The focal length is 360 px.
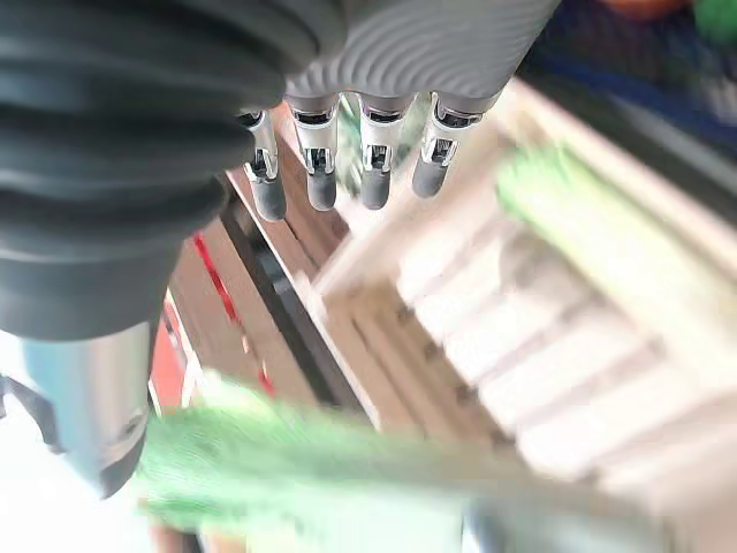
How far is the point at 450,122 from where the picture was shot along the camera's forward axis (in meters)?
0.139

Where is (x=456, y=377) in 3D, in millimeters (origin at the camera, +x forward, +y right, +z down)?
(580, 168, 134)

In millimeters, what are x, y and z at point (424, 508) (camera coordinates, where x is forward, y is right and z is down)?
(136, 27, 80)

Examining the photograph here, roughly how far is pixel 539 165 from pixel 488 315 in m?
0.220

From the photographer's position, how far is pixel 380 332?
1.947ft

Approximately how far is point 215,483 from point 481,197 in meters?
0.515

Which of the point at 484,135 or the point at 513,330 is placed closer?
the point at 484,135

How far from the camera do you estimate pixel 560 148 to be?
0.390m

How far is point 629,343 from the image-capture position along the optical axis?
428mm

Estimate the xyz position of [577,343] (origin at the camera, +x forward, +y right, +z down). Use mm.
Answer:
(466, 288, 65)

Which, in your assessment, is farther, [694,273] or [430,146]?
[694,273]

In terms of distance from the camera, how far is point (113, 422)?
74 mm

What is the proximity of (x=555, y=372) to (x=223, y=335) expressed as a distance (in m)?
0.460

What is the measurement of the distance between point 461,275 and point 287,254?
0.300 metres

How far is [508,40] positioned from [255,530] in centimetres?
15.1

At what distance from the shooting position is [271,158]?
14.9 centimetres

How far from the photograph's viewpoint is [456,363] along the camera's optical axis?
0.582m

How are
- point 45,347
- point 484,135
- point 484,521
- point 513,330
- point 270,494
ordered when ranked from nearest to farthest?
point 45,347, point 270,494, point 484,521, point 484,135, point 513,330

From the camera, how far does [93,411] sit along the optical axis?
0.069m

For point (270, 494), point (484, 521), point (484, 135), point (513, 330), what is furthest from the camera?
point (513, 330)

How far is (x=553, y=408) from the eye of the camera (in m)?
0.485

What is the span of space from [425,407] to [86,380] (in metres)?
0.523
